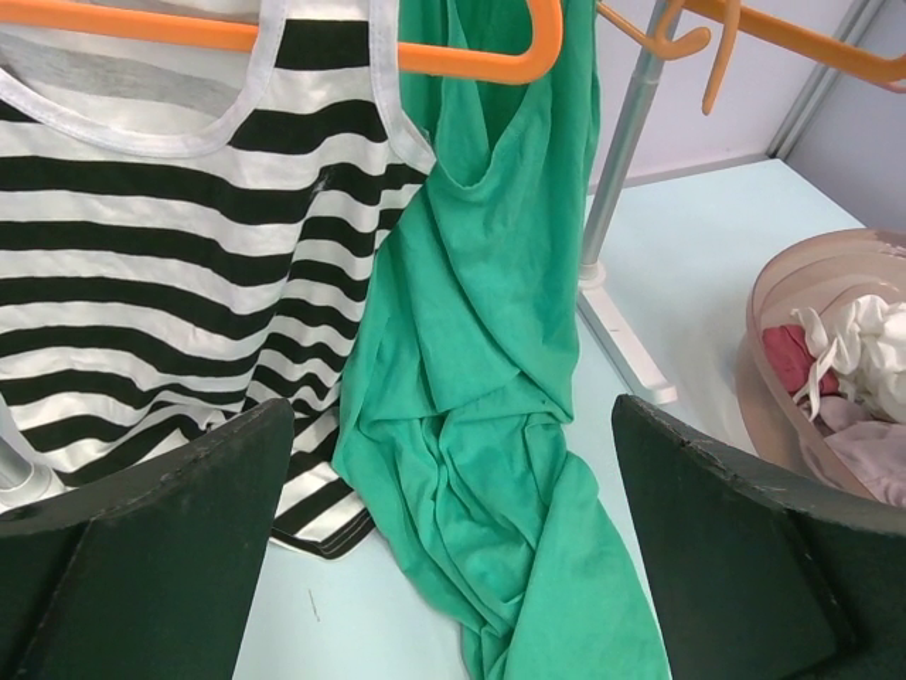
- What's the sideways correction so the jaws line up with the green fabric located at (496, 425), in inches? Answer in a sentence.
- The lateral offset of the green fabric located at (496, 425) from the gripper fingertips is 1.4 in right.
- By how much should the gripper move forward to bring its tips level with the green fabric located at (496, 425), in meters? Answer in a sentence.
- Along where the gripper points, the separation between its tips and the green fabric located at (496, 425) is 0.168 m.
